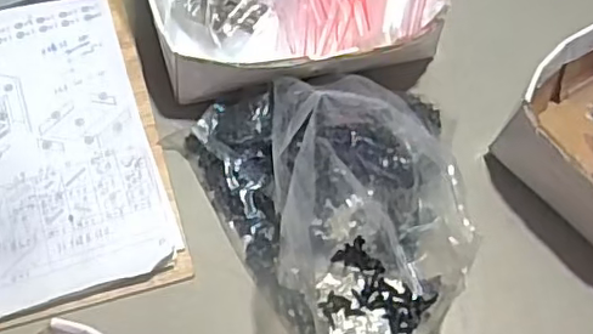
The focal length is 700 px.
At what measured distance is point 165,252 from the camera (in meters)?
0.504

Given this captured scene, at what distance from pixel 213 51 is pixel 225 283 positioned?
20.1cm

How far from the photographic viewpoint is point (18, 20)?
588 mm

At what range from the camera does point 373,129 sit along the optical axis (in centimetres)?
46.3

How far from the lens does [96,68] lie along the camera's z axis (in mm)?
572

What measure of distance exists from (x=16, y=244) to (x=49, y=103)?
0.397 ft

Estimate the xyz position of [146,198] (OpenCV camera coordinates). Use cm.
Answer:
(-11.4, 2.4, 52.4)

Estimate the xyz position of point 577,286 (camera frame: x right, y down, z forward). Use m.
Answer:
(0.204, 0.086, 0.531)

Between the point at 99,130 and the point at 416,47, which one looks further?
the point at 416,47

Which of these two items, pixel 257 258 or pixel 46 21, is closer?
pixel 257 258

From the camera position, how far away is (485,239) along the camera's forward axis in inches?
21.10

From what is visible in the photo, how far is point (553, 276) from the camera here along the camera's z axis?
0.533 meters

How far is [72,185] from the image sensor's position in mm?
523

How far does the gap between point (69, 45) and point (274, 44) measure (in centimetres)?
17.5

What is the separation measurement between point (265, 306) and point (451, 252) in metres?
0.144

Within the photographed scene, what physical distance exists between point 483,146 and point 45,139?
1.152 ft

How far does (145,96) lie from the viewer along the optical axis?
1.861ft

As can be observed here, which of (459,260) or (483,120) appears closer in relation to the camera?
(459,260)

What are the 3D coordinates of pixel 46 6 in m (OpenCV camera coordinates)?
(-0.223, -0.143, 0.600)

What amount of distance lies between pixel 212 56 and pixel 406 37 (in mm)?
163

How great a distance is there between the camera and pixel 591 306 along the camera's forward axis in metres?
0.525
